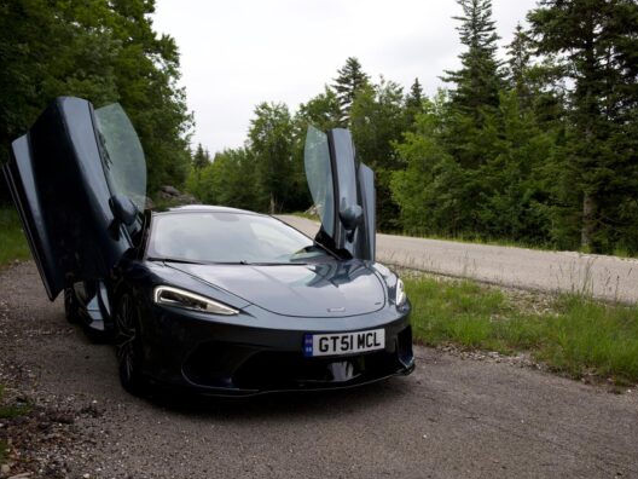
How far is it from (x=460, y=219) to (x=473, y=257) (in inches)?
756

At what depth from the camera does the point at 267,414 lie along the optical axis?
3263 mm

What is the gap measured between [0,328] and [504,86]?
30.0 metres

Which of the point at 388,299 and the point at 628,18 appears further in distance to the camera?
the point at 628,18

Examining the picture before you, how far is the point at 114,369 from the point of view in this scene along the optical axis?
4.13 metres

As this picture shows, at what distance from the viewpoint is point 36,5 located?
12.3m

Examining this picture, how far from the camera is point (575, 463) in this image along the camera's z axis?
8.74ft

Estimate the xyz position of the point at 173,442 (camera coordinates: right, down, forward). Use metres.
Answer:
(-0.70, 0.98, 2.86)

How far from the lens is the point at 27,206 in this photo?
194 inches

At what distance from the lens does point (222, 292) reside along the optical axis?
3.31 meters

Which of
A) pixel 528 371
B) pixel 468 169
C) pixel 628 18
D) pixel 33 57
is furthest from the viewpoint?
pixel 468 169

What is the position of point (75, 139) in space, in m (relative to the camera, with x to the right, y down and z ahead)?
(-1.97, -0.81, 4.80)

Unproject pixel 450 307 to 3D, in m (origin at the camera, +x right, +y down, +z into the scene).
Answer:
(1.40, 0.73, 6.31)

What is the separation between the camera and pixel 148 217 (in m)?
4.49

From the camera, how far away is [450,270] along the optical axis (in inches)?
376

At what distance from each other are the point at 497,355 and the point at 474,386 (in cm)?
96

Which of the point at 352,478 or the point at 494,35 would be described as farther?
the point at 494,35

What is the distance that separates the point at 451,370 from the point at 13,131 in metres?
12.1

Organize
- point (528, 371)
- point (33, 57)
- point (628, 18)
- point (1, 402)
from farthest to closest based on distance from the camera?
point (628, 18)
point (33, 57)
point (528, 371)
point (1, 402)

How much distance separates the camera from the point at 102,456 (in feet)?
8.72

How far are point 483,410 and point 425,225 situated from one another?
30.8 meters

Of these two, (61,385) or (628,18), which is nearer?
(61,385)

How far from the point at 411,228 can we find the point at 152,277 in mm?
33715
